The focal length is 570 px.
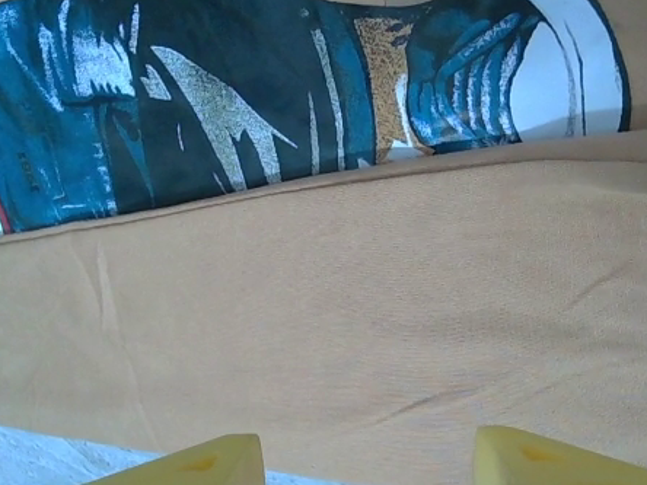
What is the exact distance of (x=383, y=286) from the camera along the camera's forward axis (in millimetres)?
170

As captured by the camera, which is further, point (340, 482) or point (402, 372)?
point (340, 482)

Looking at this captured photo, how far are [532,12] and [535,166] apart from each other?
3.6cm

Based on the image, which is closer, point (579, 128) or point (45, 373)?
point (579, 128)

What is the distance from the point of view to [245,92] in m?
0.169

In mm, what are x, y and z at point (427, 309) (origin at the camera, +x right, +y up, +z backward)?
(31, -20, -166)

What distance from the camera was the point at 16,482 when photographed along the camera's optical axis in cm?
34.5

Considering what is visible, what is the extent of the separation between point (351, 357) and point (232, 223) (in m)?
0.059

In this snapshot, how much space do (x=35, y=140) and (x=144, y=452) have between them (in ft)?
0.477

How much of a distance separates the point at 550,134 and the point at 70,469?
29.6 cm

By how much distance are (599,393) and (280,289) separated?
10.1 cm

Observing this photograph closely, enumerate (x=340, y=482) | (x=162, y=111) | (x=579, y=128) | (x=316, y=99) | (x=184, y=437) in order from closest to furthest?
(x=579, y=128) < (x=316, y=99) < (x=162, y=111) < (x=340, y=482) < (x=184, y=437)

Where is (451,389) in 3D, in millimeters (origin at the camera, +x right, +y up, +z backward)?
(39, -45, -172)

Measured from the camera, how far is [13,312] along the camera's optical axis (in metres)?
0.276

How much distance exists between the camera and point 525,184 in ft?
0.456

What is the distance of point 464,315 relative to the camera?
160 millimetres

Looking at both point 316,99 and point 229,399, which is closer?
point 316,99

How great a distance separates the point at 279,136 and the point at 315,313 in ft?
0.192

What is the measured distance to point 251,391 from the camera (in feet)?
0.708

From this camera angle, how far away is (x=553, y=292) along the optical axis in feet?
0.476

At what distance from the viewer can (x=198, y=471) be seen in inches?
3.07

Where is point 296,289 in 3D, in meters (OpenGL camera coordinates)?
(-0.008, -0.015, -0.187)

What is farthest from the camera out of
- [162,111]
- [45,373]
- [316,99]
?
[45,373]
